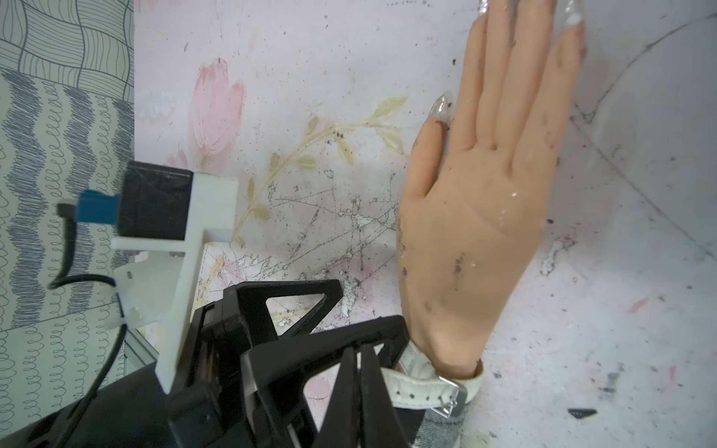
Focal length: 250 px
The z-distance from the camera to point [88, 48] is 400 millimeters.
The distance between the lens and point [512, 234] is 120 millimeters.
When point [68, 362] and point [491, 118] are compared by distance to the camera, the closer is point [491, 118].
